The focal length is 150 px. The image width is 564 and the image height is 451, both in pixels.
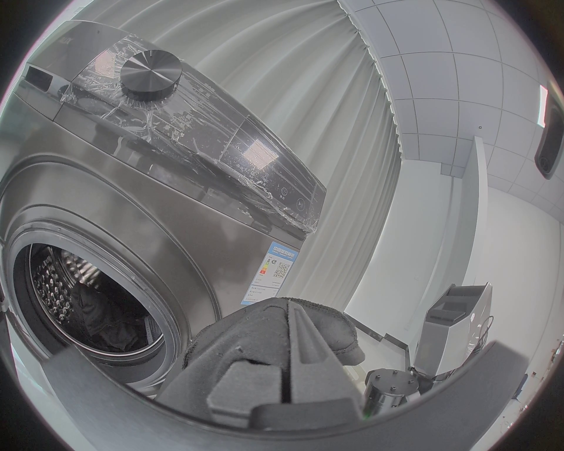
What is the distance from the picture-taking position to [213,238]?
0.16m

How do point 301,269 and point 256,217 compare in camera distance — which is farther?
point 301,269

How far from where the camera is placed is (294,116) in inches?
25.08

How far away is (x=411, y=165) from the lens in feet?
6.92

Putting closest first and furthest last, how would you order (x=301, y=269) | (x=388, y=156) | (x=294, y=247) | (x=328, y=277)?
(x=294, y=247) → (x=301, y=269) → (x=328, y=277) → (x=388, y=156)

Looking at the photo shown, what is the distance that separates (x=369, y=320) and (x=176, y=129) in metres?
2.68

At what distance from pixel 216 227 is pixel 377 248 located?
2.55 metres

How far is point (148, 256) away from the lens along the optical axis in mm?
131

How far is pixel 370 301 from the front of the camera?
1931 mm

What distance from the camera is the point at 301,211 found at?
0.23 meters

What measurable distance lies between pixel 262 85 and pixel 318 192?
64.4 cm

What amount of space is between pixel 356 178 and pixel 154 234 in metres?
1.33

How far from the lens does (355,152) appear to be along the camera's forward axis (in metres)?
1.05

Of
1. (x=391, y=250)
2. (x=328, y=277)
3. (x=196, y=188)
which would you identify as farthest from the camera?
(x=391, y=250)

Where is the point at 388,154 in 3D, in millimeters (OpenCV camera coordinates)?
(1381, -911, 1613)

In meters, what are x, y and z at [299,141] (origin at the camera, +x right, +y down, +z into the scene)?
(0.094, -0.446, 0.745)

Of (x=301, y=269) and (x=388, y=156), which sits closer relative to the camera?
(x=301, y=269)

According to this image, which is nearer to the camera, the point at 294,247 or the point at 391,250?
the point at 294,247

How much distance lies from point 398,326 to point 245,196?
2.62 m

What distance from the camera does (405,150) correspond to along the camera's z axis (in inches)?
80.79

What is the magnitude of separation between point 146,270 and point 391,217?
9.105ft

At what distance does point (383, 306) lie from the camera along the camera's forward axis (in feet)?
5.87

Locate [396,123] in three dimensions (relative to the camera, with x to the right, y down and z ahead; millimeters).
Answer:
(1727, -1534, 1679)
